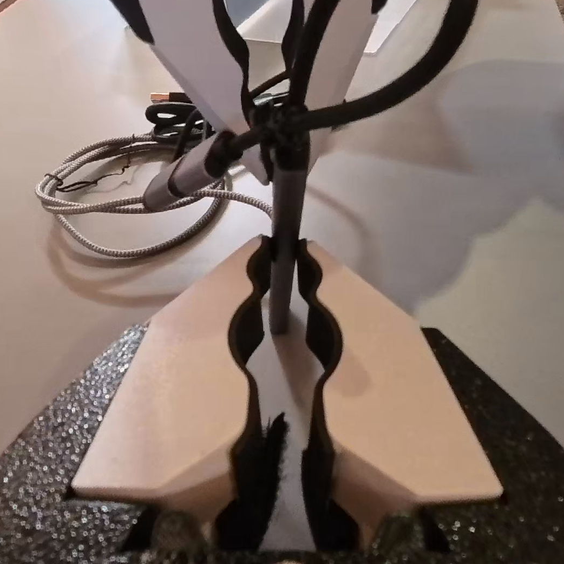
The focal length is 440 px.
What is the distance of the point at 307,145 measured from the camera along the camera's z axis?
4.18 inches

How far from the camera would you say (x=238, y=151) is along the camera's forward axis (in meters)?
0.12

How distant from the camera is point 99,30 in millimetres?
448

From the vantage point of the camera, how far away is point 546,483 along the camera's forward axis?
64 millimetres

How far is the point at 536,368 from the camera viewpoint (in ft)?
0.57

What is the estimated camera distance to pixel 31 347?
0.21 metres

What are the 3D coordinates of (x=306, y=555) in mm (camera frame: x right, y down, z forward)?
(3, 33, 52)

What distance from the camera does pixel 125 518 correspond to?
6.0cm

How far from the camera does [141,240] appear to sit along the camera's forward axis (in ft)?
0.81

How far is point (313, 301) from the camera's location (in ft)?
0.34
